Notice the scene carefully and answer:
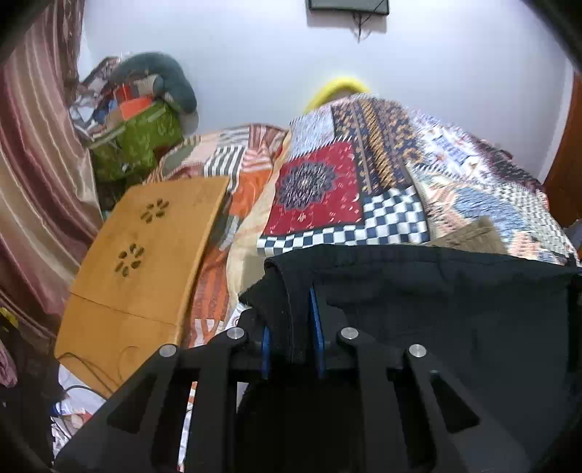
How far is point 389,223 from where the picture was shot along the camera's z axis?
27.1 cm

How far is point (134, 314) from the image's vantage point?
0.277m

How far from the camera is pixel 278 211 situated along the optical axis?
377 millimetres

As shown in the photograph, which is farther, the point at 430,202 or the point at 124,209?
the point at 124,209

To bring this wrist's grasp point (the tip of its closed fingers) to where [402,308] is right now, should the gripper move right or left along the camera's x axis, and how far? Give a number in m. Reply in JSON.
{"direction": "right", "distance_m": 0.068}

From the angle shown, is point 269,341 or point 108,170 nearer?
point 269,341

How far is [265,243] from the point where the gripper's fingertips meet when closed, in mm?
209

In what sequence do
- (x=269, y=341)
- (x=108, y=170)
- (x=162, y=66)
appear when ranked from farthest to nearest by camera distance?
(x=108, y=170)
(x=162, y=66)
(x=269, y=341)

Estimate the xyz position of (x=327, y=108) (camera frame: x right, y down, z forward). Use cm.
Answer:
(8.6, -31.3, 48.5)

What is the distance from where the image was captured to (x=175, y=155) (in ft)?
2.172

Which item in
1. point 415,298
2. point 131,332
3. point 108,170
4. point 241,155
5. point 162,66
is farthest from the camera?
point 108,170

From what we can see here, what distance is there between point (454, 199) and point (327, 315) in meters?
0.275

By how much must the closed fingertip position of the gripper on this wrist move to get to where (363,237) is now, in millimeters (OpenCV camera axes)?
(91, -33, 148)

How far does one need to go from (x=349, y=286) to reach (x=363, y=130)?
38.0 cm

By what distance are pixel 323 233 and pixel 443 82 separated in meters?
1.340

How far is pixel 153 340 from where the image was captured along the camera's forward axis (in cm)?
25.2

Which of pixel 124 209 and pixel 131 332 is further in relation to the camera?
pixel 124 209

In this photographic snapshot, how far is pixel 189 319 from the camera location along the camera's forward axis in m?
0.311

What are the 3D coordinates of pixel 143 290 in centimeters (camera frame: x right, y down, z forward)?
(-24.8, 9.2, 30.5)

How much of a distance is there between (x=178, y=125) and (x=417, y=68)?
1462 mm

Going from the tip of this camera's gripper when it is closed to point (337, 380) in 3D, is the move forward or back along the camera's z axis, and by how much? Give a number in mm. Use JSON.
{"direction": "back", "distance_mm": 69}

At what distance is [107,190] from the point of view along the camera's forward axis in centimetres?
105.7

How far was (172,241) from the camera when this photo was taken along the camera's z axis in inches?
14.67

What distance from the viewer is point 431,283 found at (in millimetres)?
124

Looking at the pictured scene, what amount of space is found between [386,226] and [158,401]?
0.939 ft

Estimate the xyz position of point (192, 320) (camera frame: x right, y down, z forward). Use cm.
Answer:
(-15.9, 13.5, 31.5)

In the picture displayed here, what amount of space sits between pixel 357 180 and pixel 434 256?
0.231 m
